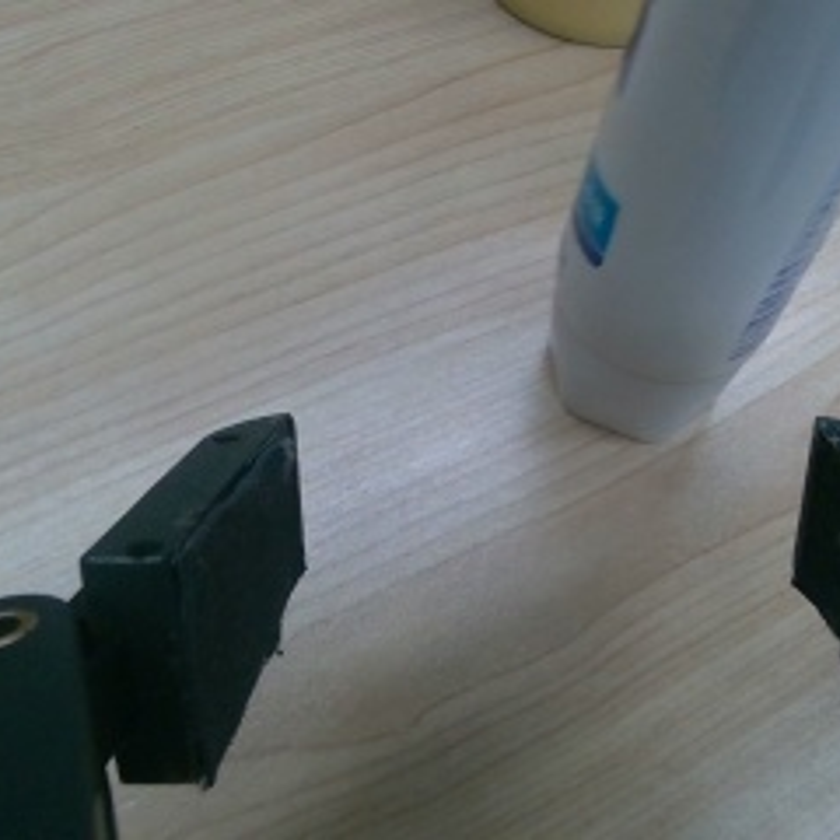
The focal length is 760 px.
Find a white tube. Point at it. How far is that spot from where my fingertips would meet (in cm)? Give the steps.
Where the fingertips would meet: pixel (544, 471), depth ≈ 11.4 cm
White tube: pixel (715, 211), depth ≈ 9.7 cm
Forward = object depth - fingertip depth = 9.7 - 11.4 = -1.7 cm
Right of the fingertips ≈ 2.0 cm
Down from the fingertips ≈ -3.4 cm
Distance = sqrt(forward^2 + right^2 + down^2) = sqrt((-1.7)^2 + 2.0^2 + (-3.4)^2) = 4.3 cm
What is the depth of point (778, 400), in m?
0.16
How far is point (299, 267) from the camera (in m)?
0.17
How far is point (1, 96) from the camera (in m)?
0.19
